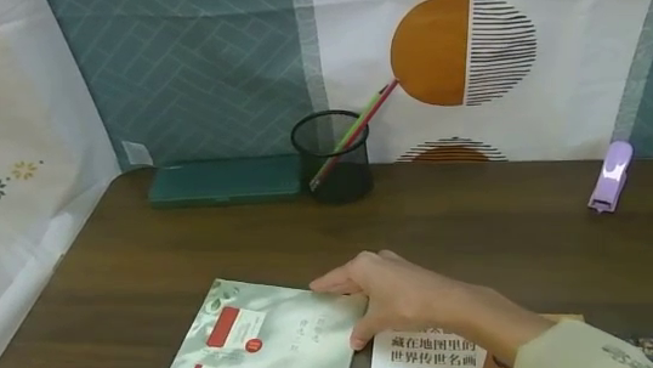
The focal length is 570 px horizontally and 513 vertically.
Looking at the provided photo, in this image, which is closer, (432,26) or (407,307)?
(407,307)

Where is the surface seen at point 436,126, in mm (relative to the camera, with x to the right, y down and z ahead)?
(133, -76, 689)

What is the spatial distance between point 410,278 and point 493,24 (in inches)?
12.16

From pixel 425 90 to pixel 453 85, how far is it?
0.032 meters

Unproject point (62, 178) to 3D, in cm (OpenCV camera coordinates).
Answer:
(-32.9, -0.8, 72.3)

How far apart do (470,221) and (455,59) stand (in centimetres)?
20.0

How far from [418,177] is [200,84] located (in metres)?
0.292

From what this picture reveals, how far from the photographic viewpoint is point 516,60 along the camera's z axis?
0.613 m

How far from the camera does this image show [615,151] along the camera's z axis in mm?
609

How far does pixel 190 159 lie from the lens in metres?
0.783

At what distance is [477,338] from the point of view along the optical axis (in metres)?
0.412

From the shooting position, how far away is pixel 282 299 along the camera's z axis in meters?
0.585

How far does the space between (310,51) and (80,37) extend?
0.252 metres

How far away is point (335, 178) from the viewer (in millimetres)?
705

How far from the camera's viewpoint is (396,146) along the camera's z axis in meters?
0.721

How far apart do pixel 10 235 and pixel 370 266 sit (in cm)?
43.9

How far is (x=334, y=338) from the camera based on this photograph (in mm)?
541

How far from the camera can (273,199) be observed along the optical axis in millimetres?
710

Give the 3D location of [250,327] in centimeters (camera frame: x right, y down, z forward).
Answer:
(-7.6, 15.8, 56.5)
